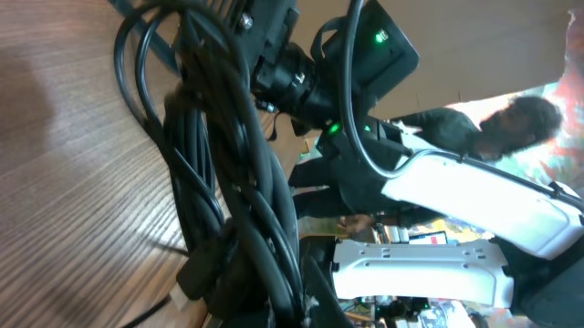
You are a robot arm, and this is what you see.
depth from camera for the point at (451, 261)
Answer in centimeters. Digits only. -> 33.0
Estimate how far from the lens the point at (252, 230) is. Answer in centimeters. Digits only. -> 8.4
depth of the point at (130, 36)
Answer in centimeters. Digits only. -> 34.1
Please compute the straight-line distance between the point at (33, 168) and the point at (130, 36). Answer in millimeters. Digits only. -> 187
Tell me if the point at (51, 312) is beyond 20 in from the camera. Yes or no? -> No
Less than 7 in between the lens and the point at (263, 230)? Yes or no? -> Yes
